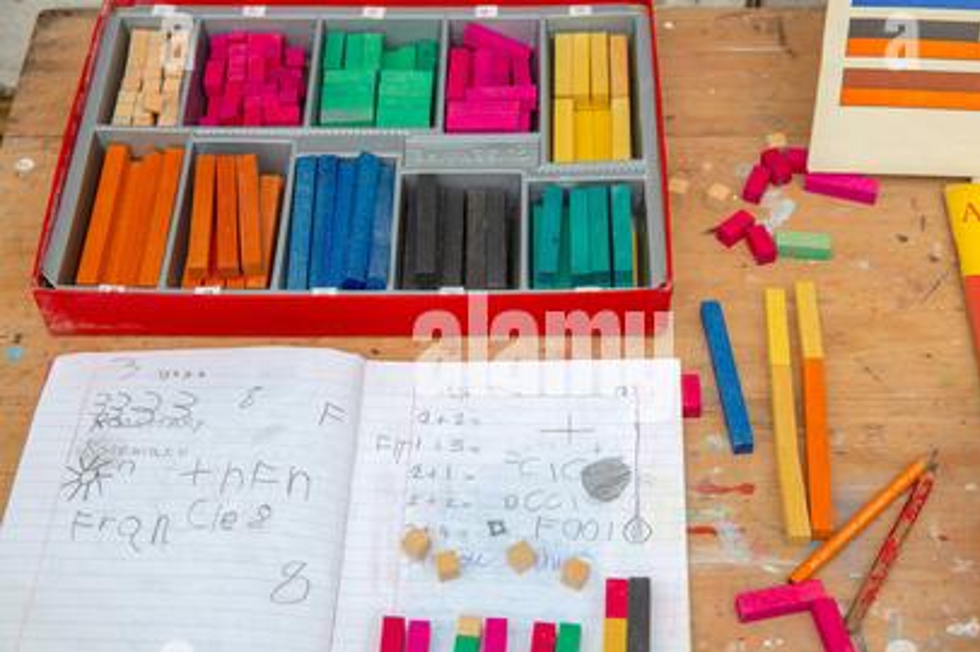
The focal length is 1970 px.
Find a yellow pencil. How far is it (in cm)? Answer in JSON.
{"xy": [860, 520], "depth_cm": 114.1}
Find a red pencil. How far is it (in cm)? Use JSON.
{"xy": [889, 551], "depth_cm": 113.0}
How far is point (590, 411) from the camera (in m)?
1.188
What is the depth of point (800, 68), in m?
1.362
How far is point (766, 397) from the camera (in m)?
1.201
